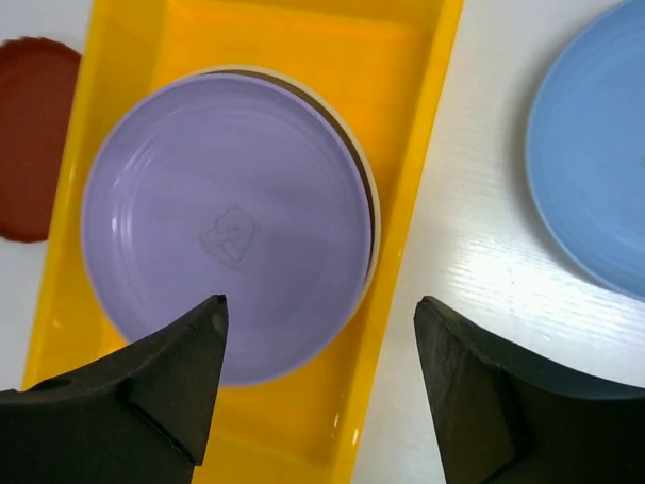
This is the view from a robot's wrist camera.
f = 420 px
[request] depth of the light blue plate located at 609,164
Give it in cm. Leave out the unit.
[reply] 27.5
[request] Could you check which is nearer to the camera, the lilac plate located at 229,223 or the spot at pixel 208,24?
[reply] lilac plate located at 229,223
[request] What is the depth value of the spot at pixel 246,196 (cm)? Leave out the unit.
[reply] 26.9
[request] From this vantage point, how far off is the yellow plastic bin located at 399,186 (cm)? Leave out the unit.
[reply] 25.7
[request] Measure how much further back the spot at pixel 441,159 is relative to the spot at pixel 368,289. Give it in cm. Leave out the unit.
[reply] 4.4
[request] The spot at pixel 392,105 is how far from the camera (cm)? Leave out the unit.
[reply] 30.7
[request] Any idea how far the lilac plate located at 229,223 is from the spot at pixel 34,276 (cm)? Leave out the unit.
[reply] 22.7
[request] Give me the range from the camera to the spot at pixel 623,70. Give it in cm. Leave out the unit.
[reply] 27.2
